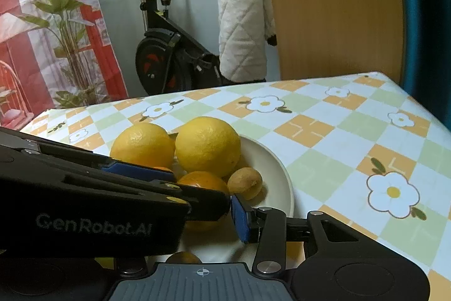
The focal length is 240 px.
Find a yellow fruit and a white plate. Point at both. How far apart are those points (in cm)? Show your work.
Yellow fruit: at (208, 145), depth: about 18.6 cm
White plate: at (219, 245), depth: about 15.6 cm
Gap in the image plane: about 7.1 cm
Depth gap = 18.6 - 15.6 = 3.0 cm
Straight-line distance = sqrt(gap in the image plane^2 + depth gap^2) = sqrt(7.1^2 + 3.0^2) = 7.7 cm
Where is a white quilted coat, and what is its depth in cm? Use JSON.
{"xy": [245, 3], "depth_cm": 59.6}
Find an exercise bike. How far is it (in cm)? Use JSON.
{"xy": [171, 61], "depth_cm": 118.1}
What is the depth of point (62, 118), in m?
0.493
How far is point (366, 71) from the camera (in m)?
0.398
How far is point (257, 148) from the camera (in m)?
0.203
